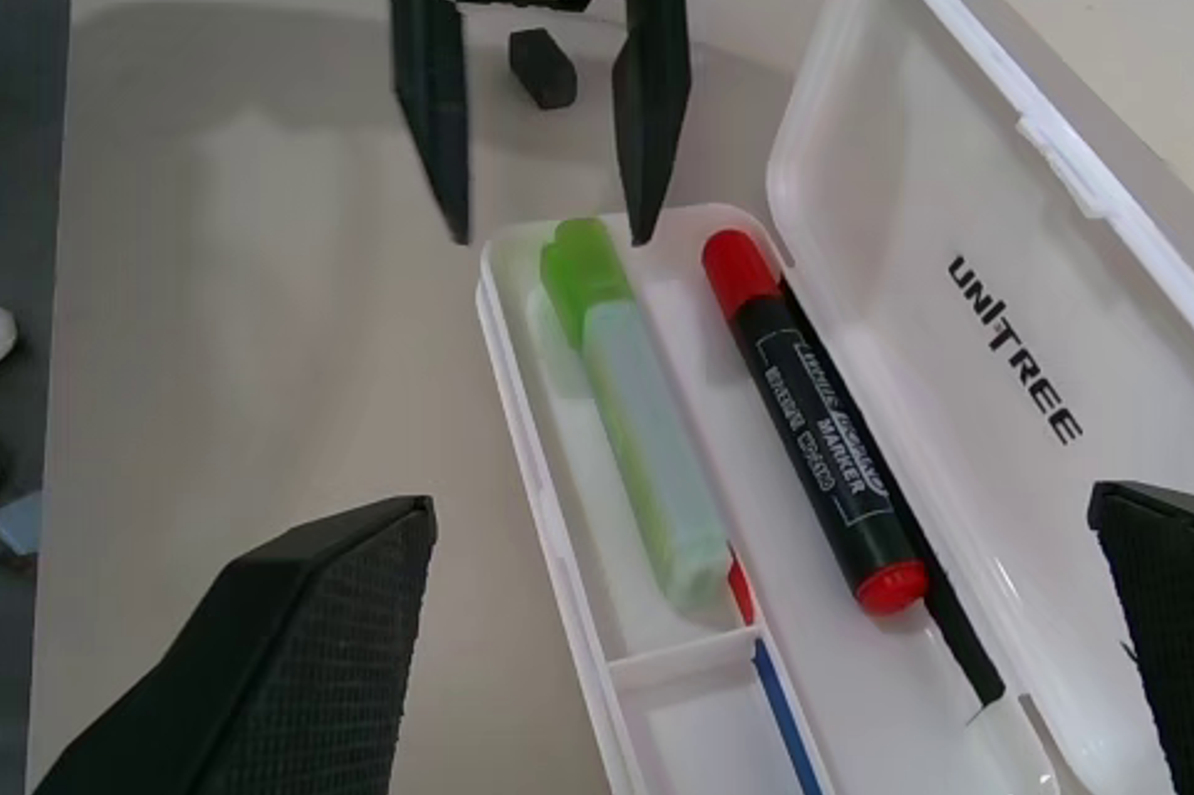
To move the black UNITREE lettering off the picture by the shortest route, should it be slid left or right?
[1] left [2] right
[2] right

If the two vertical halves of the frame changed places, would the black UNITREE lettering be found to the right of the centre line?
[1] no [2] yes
[1] no

